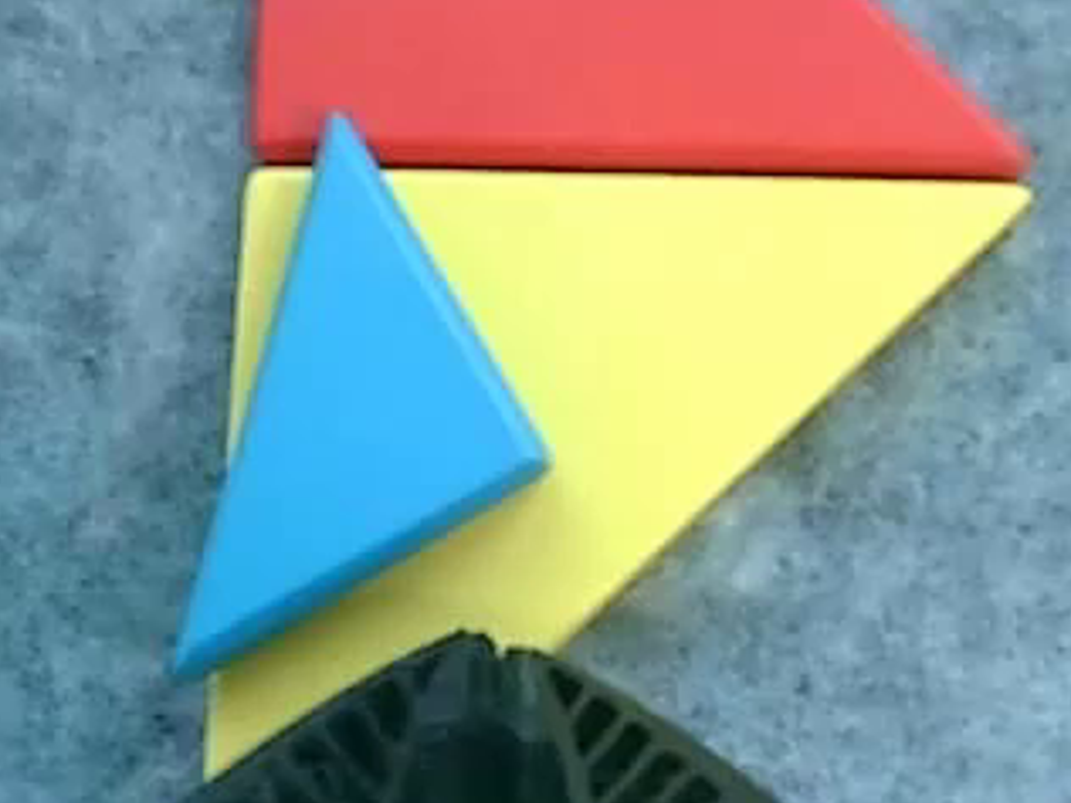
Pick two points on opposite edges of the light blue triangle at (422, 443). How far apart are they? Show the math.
Actual span: about 2.3 cm
Opposite edges: (252, 394), (532, 475)
Span in pixels = sqrt((532 - 252)^2 + (475 - 394)^2) = 291 px
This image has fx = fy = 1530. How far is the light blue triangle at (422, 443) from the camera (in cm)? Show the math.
Distance from the camera = focal length * actual span / span in pixels = 1530 * 2.3 / 291 = 12.1 cm
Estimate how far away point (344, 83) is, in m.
0.132
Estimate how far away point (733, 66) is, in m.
0.130
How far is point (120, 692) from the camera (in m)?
0.136
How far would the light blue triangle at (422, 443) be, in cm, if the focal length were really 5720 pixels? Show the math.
Distance from the camera = focal length * actual span / span in pixels = 5720 * 2.3 / 291 = 45.2 cm
